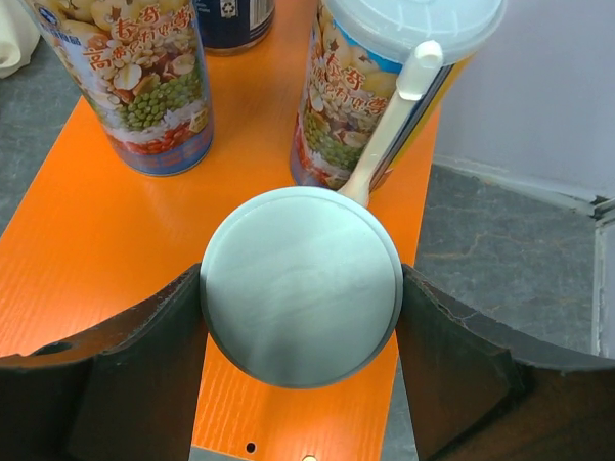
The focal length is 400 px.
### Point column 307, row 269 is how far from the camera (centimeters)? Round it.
12 cm

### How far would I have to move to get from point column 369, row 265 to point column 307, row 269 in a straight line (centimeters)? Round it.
2 cm

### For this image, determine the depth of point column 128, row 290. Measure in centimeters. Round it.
22 cm

